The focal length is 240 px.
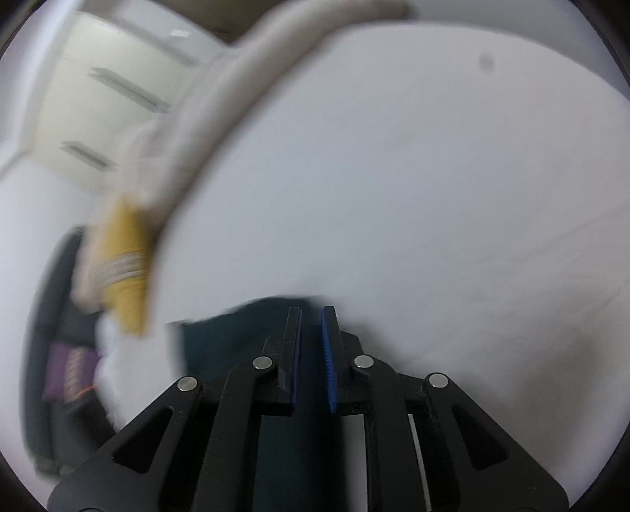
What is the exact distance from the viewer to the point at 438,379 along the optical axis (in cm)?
7.0

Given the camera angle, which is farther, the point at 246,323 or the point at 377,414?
the point at 246,323

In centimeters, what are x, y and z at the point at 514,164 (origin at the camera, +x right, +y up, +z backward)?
(11.1, 5.3, -9.5)

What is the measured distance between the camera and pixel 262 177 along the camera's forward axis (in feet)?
0.868

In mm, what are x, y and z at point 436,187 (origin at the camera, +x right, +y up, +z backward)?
(70, 41, -124)

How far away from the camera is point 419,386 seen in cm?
7.3

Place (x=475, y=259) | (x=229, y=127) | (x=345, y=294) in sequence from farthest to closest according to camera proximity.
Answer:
(x=229, y=127), (x=345, y=294), (x=475, y=259)

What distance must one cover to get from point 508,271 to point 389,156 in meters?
0.110

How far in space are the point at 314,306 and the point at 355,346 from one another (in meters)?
0.057

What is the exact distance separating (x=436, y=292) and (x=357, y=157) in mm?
120

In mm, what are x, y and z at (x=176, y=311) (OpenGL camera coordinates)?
(-203, -77, -315)

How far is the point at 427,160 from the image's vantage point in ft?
0.441

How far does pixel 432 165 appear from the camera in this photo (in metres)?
0.130

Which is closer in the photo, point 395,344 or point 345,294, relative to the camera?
point 395,344

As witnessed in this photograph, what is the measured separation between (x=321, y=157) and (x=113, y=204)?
27.93 inches

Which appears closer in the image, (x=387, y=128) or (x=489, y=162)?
(x=489, y=162)

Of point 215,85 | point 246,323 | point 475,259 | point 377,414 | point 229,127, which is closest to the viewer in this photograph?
point 377,414

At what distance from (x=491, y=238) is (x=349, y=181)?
0.107 m

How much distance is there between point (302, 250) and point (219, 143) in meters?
0.399

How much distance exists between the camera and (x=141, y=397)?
365 millimetres

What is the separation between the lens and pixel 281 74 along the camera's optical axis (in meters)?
0.349

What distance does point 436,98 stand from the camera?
0.475 ft

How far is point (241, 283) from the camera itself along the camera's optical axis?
0.214m
